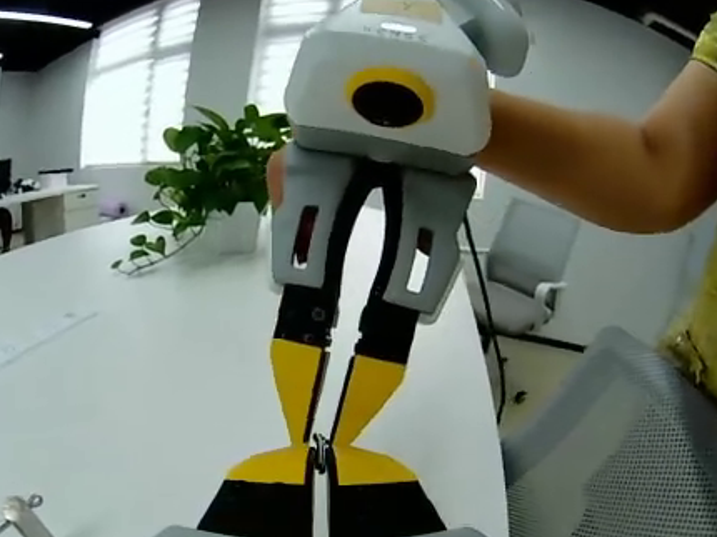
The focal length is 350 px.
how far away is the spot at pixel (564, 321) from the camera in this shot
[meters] about 2.21 meters
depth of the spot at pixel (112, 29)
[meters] about 2.56 meters
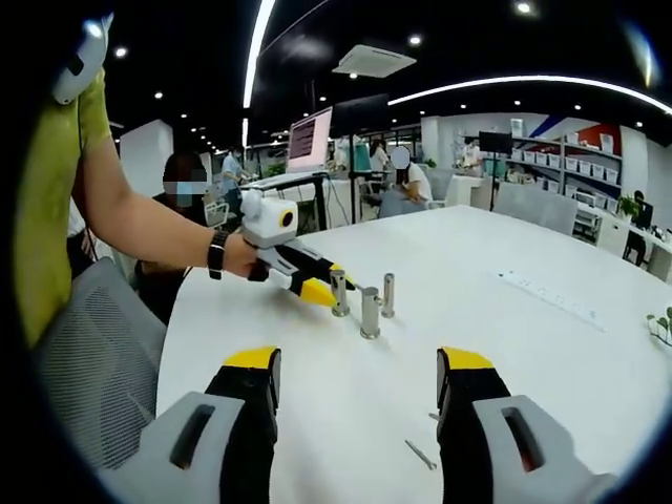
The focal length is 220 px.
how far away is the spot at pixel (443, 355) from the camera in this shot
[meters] about 0.13 meters
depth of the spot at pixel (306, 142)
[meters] about 0.81 meters
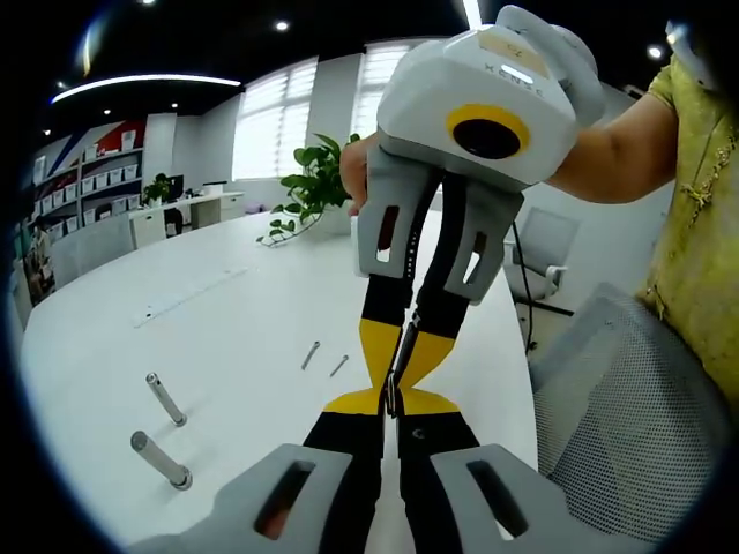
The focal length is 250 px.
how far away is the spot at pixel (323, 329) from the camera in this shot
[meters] about 0.34 meters
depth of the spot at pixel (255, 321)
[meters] about 0.33 meters
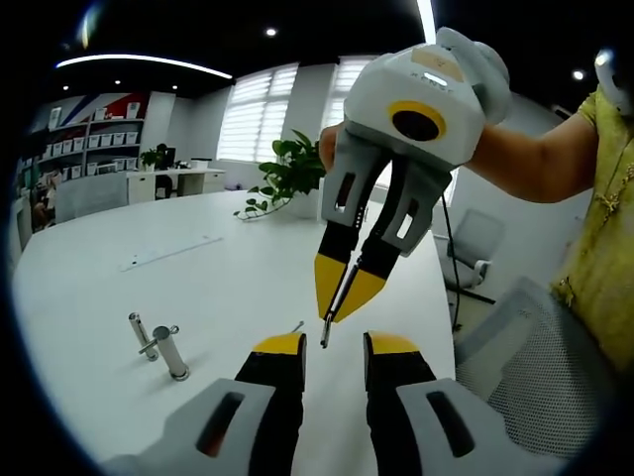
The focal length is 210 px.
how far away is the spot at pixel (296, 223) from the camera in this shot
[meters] about 0.77 meters
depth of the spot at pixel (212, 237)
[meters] about 0.49 meters
